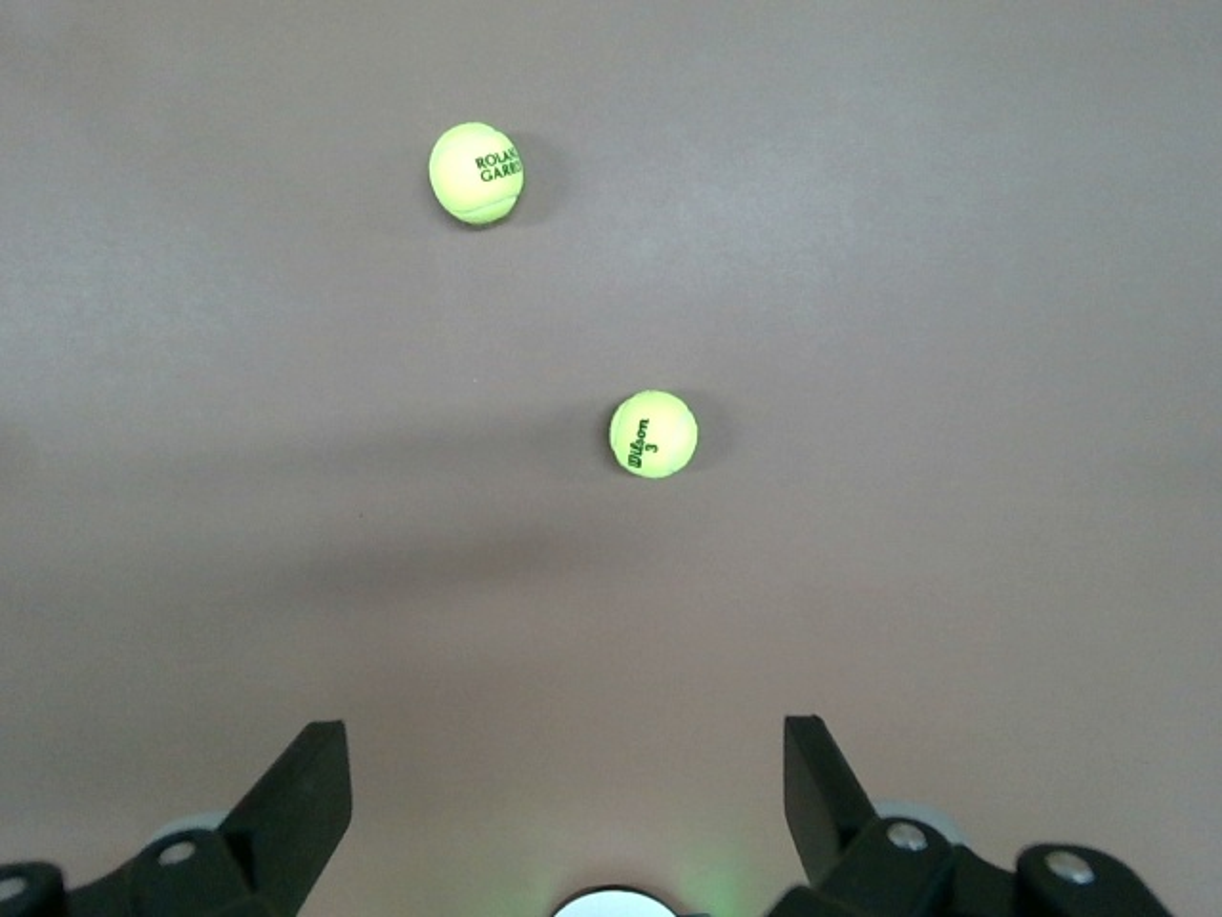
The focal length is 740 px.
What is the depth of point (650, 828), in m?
0.70
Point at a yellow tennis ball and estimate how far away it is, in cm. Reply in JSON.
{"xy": [478, 176], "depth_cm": 52.3}
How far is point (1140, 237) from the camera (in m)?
0.58
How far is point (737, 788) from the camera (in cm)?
68.6
